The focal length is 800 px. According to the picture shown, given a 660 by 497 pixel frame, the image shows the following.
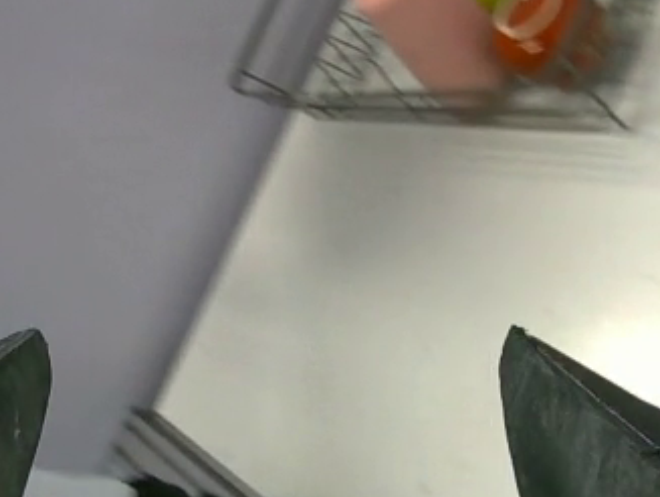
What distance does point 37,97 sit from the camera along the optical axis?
31.02 inches

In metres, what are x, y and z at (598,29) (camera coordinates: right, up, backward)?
(0.202, 0.165, -0.604)

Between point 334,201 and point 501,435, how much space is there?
0.326 m

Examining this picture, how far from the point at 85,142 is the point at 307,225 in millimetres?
250

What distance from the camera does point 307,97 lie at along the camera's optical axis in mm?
872

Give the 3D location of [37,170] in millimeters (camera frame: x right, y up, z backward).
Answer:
(-300, 80, -801)

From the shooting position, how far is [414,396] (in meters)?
0.639

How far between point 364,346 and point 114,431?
1.215 feet

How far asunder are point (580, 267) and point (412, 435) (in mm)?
182

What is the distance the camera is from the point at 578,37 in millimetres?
584

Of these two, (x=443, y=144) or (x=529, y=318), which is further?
(x=443, y=144)

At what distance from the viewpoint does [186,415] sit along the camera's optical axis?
846mm

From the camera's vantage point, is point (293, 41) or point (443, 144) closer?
point (443, 144)

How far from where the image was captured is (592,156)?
61.0 centimetres

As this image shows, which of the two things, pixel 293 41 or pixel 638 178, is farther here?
pixel 293 41

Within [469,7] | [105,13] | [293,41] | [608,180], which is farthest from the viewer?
[293,41]

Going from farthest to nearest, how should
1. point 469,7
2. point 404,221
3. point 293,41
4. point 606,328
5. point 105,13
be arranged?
1. point 293,41
2. point 105,13
3. point 404,221
4. point 469,7
5. point 606,328

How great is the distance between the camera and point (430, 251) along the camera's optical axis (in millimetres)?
689

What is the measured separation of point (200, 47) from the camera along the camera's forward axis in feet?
2.907

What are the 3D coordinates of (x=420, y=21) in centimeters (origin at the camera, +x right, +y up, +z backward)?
(7.0, 17.7, -62.1)

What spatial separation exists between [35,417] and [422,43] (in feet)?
1.799

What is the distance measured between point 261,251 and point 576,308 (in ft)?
1.286

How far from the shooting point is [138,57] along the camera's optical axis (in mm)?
843
